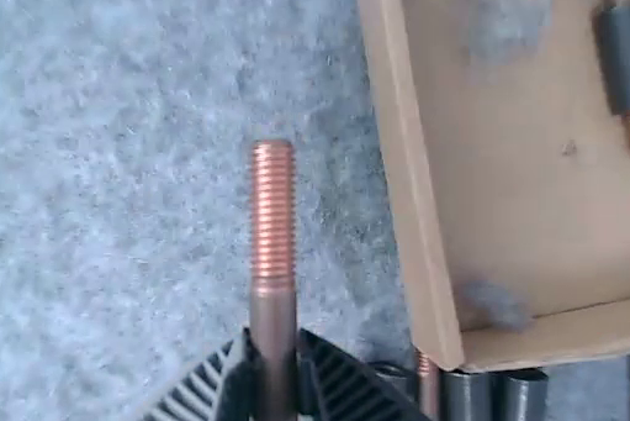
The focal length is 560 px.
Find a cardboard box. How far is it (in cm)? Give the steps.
Pixel: (407, 222)
Opposite edges: (535, 47), (535, 366)
Apparent span = 366 − 47 = 319 px
Real span ≈ 10.5 cm
Distance = focal length × real span ÷ apparent span = 560 × 10.5 ÷ 319 = 18.4 cm
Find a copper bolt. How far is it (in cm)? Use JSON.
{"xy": [273, 251], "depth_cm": 12.3}
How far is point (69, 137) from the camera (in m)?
0.198
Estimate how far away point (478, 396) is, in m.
0.194
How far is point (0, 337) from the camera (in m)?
0.206
